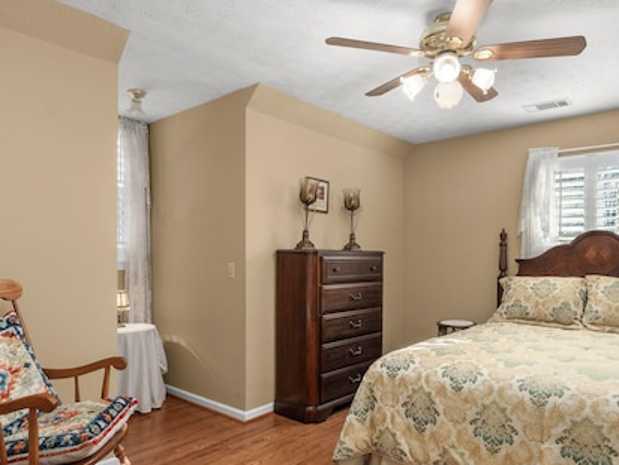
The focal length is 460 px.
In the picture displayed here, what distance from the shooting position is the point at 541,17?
7.55 ft

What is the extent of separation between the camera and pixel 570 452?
1.68 m

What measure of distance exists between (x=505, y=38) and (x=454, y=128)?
69.6 inches

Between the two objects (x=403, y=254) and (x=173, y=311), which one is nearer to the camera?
(x=173, y=311)

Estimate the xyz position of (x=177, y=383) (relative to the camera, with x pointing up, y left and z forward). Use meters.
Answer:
(-1.33, 1.14, 4.06)

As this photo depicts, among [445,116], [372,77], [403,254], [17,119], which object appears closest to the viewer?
[17,119]

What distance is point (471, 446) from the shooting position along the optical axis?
1.95m

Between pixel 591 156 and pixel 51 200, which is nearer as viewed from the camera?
pixel 51 200

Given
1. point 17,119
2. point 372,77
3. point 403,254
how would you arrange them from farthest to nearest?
point 403,254, point 372,77, point 17,119

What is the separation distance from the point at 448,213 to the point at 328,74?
2.10 m

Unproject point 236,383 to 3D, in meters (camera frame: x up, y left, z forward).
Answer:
(-1.16, 0.55, 3.50)

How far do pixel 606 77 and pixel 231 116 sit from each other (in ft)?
8.78

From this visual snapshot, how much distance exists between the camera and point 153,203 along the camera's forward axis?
4322mm

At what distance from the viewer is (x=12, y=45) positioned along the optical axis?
8.38ft

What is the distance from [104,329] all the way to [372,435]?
1668mm

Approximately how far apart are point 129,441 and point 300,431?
1134 millimetres

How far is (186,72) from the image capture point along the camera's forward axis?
3267 mm

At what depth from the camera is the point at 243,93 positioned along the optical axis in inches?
139

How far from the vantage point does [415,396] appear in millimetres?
2177

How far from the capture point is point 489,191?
429cm

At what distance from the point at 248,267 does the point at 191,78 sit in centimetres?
138

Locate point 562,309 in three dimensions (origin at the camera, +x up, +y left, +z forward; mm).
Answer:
(-579, -1908, 3230)

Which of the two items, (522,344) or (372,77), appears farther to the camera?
(372,77)
